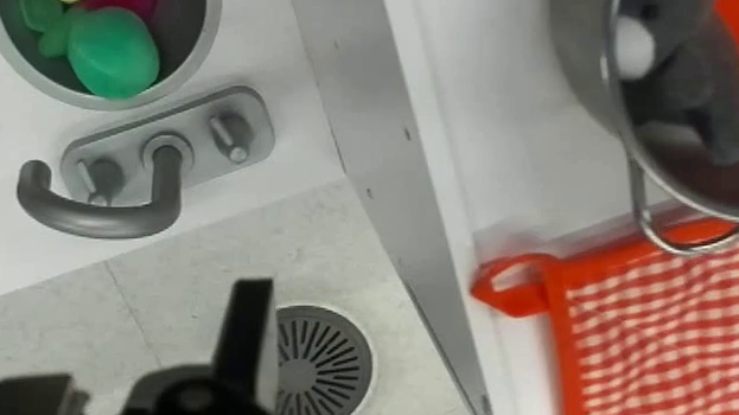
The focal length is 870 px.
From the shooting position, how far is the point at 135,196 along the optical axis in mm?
644

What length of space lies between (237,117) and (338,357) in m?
0.671

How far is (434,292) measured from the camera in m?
0.366

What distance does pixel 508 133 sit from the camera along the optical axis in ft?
0.930

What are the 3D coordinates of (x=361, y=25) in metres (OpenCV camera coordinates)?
(-0.003, -0.068, 0.324)

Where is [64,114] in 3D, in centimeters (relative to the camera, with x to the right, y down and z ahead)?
(-22.4, -6.8, 63.6)

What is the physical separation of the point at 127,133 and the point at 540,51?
432 mm

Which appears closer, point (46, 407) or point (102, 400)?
point (46, 407)

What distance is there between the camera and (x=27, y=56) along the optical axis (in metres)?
0.616

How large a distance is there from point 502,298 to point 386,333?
984 mm

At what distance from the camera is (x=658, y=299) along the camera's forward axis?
0.308 meters

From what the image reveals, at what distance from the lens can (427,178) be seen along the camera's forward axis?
29.0 cm

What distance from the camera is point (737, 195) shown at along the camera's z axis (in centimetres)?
24.7

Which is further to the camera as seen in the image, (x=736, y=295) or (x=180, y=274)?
(x=180, y=274)

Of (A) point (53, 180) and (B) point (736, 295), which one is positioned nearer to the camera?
(B) point (736, 295)

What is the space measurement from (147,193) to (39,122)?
9.4 centimetres

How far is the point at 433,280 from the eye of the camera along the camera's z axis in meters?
0.363
